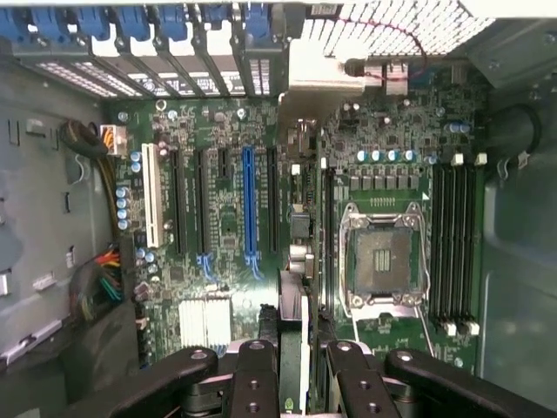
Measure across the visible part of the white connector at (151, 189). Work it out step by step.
Real span ≈ 8.6 cm
Opposite edges: (149, 143), (155, 248)
Apparent span = sqrt((155 - 149)^2 + (248 - 143)^2) = 105 px
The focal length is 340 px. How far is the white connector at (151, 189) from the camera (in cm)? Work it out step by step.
Depth = focal length * real span / apparent span = 340 * 8.6 / 105 = 27.8 cm
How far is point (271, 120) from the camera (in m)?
0.292
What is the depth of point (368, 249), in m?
0.301
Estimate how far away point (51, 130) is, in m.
0.223
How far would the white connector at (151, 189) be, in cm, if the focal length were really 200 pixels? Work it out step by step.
Depth = focal length * real span / apparent span = 200 * 8.6 / 105 = 16.4 cm
